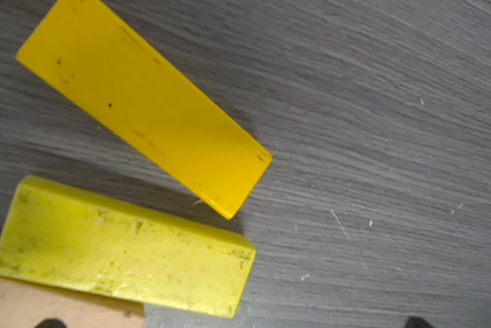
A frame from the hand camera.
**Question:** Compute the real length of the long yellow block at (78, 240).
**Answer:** Around 88 millimeters.

